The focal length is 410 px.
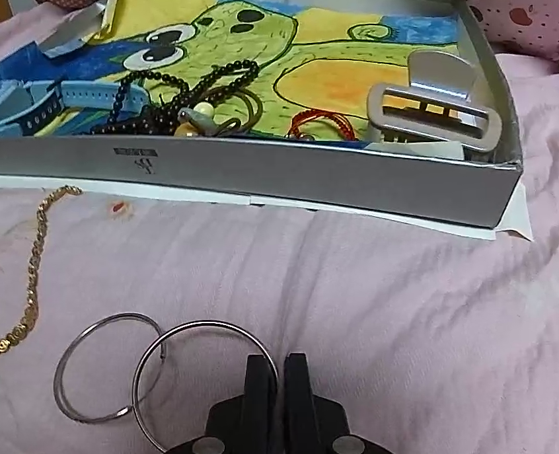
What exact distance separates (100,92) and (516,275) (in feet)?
0.841

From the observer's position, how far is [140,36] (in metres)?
0.338

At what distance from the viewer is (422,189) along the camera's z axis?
0.503ft

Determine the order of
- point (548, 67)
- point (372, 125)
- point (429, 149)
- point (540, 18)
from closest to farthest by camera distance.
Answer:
1. point (429, 149)
2. point (372, 125)
3. point (540, 18)
4. point (548, 67)

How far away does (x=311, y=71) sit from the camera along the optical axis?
0.255 m

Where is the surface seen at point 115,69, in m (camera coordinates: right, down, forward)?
(-0.132, -0.130, 0.294)

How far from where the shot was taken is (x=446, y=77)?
0.562 feet

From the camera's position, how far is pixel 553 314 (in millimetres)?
126

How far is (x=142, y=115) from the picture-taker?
0.228 metres

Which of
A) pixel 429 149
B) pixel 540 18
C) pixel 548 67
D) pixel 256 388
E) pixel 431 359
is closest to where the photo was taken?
pixel 256 388

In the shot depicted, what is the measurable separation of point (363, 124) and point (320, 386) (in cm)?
14.2

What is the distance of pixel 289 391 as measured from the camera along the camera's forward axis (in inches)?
3.86

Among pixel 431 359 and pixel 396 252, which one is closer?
pixel 431 359

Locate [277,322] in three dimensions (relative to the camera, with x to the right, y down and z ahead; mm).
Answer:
(-1, 32, 136)

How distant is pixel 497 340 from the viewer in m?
0.122

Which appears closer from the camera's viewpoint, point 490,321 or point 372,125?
point 490,321

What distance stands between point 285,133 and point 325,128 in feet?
0.069

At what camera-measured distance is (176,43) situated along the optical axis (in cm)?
31.2

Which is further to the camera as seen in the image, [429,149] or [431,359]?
[429,149]

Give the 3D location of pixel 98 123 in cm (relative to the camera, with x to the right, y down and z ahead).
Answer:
(-11.6, -6.9, 23.9)

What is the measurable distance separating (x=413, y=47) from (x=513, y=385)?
0.252 m

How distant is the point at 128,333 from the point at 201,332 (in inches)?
1.08
